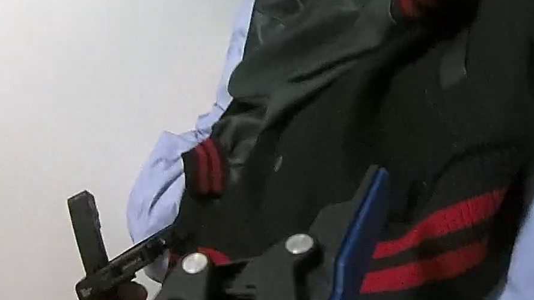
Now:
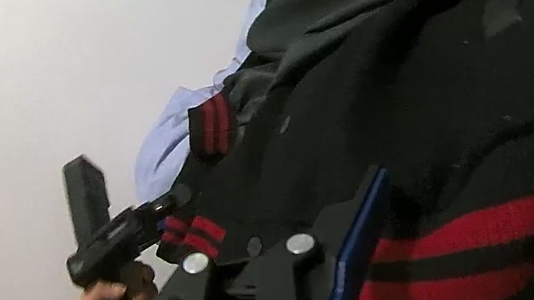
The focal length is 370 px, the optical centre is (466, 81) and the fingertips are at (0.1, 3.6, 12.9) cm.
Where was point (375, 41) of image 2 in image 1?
[349, 94]
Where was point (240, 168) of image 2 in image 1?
[238, 204]
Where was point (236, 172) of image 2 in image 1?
[235, 208]
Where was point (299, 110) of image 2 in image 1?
[291, 150]
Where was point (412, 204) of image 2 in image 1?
[394, 215]
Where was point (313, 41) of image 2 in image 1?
[296, 89]
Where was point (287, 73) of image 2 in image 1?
[275, 119]
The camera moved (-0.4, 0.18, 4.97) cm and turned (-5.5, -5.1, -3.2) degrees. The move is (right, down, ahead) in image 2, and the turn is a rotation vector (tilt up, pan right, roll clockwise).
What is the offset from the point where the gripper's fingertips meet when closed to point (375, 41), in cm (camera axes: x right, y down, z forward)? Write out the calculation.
Same point in image 1: (349, 94)
Lens distortion: too large to triangulate
Depth ≈ 18.6 cm
Right of the camera ≈ -4.7 cm
Down from the camera ≈ -2.1 cm
From the fingertips = (right, down, depth) − fingertips = (-4.7, -2.1, 18.6) − (0.1, 3.6, 12.9) = (-4.8, -5.7, 5.7) cm
Between the fingers? no
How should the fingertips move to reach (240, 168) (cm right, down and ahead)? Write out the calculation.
Same point in image 1: (238, 204)
Lens distortion: too large to triangulate
Depth ≈ 23.9 cm
Right of the camera ≈ -17.4 cm
Down from the camera ≈ 6.7 cm
From the fingertips = (right, down, depth) − fingertips = (-17.4, 6.7, 23.9) − (0.1, 3.6, 12.9) = (-17.5, 3.1, 11.0) cm
Between the fingers? no
